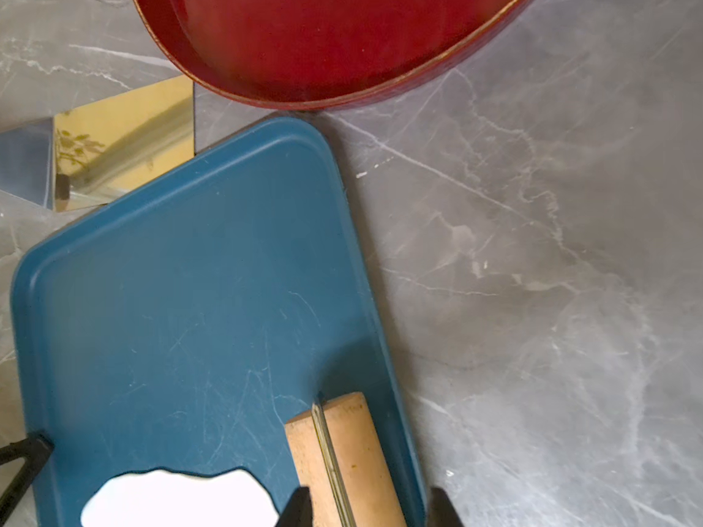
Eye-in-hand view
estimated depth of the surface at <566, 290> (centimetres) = 18.2
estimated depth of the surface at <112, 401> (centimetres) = 27.5
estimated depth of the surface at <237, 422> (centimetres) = 23.6
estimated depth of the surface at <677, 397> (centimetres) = 16.5
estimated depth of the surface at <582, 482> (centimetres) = 17.5
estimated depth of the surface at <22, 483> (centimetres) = 27.6
